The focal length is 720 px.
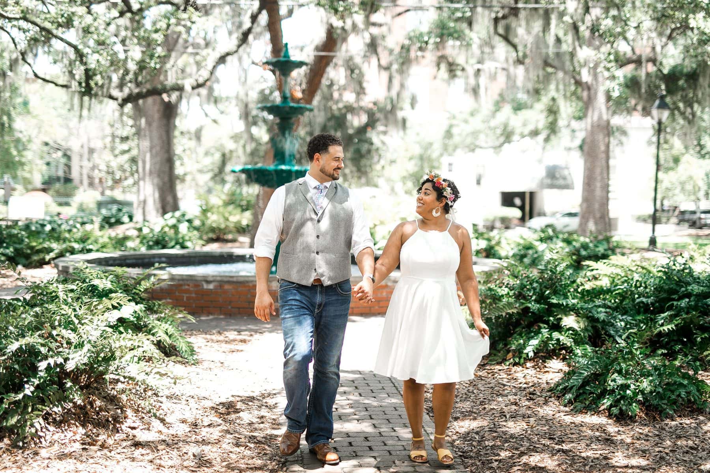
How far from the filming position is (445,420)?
4383mm

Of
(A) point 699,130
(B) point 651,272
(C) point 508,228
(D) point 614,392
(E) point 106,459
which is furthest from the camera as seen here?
(C) point 508,228

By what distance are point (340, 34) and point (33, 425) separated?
14747mm

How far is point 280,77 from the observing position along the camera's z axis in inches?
418

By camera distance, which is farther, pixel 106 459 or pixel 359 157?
pixel 359 157

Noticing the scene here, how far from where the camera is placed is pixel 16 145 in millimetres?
37438

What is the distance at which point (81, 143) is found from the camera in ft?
166

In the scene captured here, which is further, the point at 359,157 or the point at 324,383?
the point at 359,157

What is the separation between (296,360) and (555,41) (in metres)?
16.8

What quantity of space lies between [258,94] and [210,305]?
1390cm

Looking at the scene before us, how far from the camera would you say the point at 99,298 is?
21.4 feet

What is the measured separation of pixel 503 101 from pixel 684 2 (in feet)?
46.5

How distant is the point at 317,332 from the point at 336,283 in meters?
0.34

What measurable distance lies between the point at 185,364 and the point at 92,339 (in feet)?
6.27

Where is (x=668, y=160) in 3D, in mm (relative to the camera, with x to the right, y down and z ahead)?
(15789, -3826, 36406)

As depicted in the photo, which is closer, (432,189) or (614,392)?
(432,189)

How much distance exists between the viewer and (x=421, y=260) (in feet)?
14.1

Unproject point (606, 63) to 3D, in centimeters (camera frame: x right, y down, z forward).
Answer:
(551, -380, 1582)

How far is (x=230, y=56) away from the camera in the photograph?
19.4 meters

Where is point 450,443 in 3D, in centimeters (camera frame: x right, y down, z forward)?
(63, 137, 478)

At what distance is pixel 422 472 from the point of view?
4168 millimetres

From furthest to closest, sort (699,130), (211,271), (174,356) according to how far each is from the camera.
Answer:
(699,130), (211,271), (174,356)

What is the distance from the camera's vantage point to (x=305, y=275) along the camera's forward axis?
4234mm
